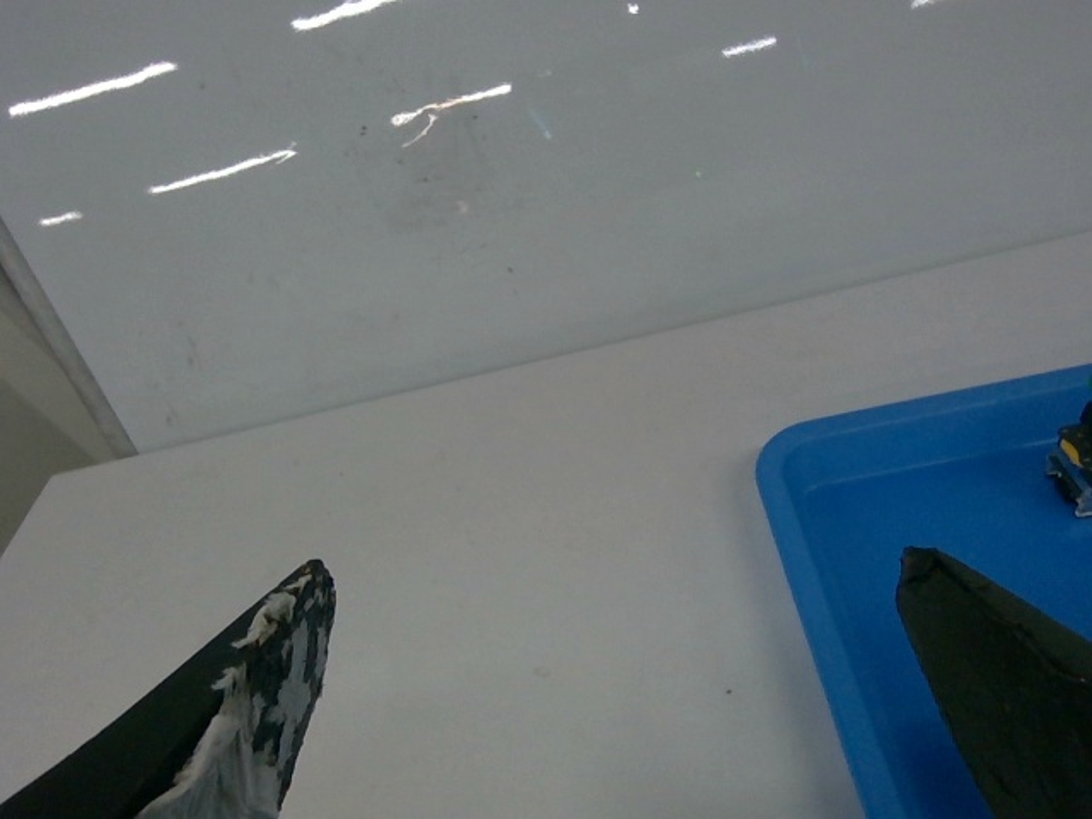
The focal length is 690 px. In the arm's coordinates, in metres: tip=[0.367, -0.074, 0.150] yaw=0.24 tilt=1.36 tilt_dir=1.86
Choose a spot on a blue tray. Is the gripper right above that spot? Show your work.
Blue tray: pixel (819, 514)
Going straight down, the gripper lands: below the image
Gap right in the image ≈ 0.080 m
Gap up in the image ≈ 0.175 m
Image right, in the arm's axes = (cos(yaw), sin(yaw)) = (cos(0.24), sin(0.24)) = (0.971, 0.238)
Image up, in the arm's axes = (-sin(yaw), cos(yaw)) = (-0.238, 0.971)
Move = gap right * image right + gap up * image up = 0.080 * (0.971, 0.238) + 0.175 * (-0.238, 0.971) = (0.036, 0.189) m
Goal = tip + move = (0.367, -0.074) + (0.036, 0.189) = (0.403, 0.115) m
Distance to move = sqrt(0.036^2 + 0.189^2) = 0.192 m
Lined up (within 0.02 m)? 0.192 >= 0.02, so no
